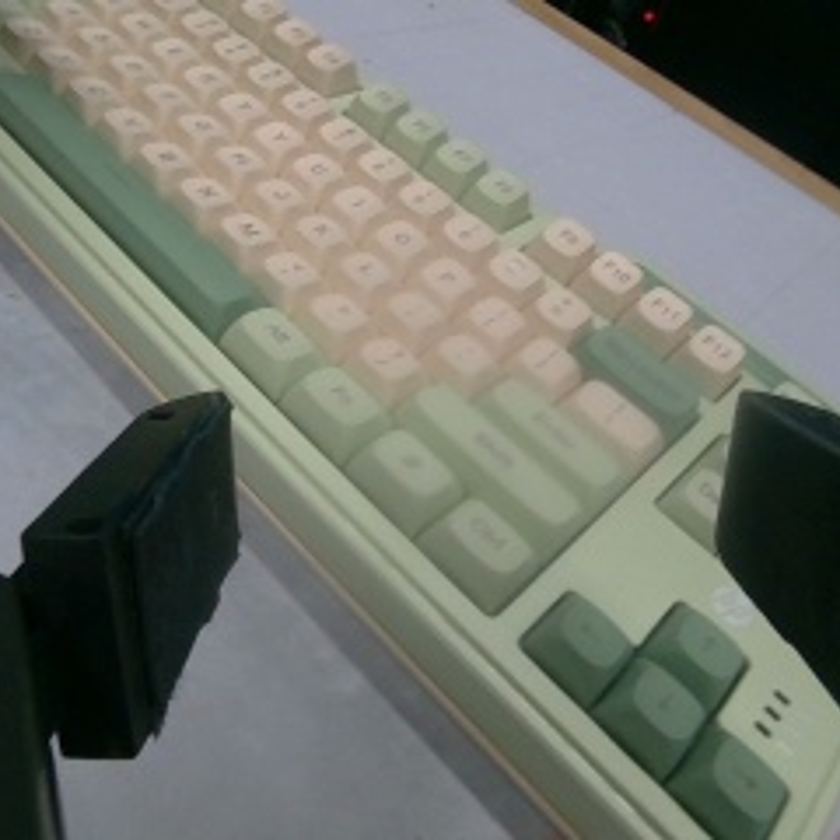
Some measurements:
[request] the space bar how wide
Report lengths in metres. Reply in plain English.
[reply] Width-wise, the space bar comes in at 0.016 metres.
